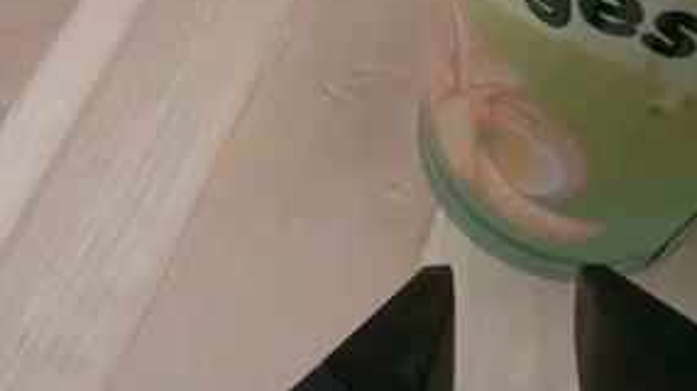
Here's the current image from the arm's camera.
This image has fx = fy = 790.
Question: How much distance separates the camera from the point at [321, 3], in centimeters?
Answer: 18.6 centimeters

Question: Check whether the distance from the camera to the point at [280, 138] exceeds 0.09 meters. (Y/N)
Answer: Y

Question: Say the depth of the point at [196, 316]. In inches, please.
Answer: 6.2 inches

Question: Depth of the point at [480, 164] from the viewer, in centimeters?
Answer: 13.3 centimeters

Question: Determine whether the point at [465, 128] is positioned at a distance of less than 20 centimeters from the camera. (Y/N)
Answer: Y

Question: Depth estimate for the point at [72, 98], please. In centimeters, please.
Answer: 17.7 centimeters

